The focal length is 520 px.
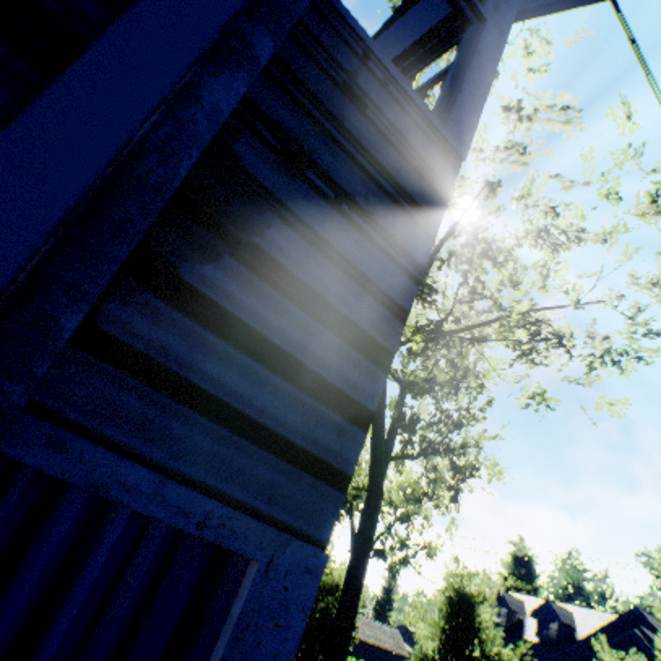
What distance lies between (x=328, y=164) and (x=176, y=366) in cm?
98

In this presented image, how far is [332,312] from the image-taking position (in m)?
1.87

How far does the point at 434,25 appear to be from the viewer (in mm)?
3638

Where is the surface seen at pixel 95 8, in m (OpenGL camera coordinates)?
(-0.41, 0.57, -0.97)

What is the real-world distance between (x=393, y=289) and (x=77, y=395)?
3.93ft

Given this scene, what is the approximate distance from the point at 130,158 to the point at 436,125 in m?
1.79

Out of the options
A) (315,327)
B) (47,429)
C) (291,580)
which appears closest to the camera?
(47,429)

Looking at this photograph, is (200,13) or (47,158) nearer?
(47,158)

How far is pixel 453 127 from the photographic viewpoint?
2537mm

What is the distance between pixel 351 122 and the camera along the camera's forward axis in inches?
83.1

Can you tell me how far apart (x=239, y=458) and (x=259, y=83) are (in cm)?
128

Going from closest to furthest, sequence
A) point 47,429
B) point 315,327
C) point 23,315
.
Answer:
1. point 23,315
2. point 47,429
3. point 315,327

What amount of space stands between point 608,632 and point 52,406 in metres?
49.7

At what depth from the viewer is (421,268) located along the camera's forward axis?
2210mm

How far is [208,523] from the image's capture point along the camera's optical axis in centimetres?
147

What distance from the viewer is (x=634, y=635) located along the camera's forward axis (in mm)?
31857

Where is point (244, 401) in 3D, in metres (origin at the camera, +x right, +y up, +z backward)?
(-0.26, -0.22, -1.60)

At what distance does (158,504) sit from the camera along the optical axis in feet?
4.59

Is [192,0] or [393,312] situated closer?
[192,0]

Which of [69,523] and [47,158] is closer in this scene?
[47,158]

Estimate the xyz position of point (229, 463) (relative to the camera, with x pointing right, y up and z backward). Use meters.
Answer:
(-0.29, -0.39, -1.54)

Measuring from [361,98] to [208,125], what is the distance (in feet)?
4.05

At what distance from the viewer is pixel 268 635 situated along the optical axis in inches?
59.1
